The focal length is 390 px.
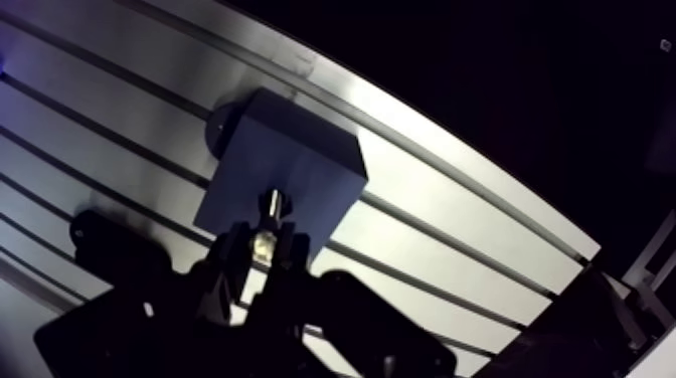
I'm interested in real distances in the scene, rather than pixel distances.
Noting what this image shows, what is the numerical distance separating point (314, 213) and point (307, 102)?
0.276 feet

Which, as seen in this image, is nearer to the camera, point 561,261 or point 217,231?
point 217,231

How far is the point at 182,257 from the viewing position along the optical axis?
311 millimetres

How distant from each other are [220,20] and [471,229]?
0.811 feet

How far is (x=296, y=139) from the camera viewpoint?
0.194 meters

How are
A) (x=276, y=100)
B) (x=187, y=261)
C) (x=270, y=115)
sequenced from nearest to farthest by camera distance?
1. (x=270, y=115)
2. (x=276, y=100)
3. (x=187, y=261)

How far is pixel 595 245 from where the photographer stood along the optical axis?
0.319 meters

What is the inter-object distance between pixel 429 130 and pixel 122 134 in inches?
8.91

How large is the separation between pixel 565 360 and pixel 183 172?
2.257m

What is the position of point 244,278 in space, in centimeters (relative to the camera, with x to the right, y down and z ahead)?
(-3.8, 3.4, 16.1)

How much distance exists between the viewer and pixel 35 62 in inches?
8.76

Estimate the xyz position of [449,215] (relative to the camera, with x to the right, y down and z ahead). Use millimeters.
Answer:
(91, 13, 297)

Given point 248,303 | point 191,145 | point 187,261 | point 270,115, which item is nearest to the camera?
point 270,115

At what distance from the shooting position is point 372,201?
296mm

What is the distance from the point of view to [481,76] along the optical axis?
1057 mm

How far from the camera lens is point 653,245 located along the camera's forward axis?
59.75 inches

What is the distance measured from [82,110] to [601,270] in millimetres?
2065

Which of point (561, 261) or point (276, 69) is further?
point (561, 261)

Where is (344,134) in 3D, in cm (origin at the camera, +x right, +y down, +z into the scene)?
(0.7, -4.3, 25.3)

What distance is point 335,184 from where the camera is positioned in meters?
0.204

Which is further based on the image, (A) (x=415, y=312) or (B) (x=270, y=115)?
(A) (x=415, y=312)

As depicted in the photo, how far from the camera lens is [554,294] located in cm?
35.6

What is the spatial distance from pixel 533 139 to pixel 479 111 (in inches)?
9.55
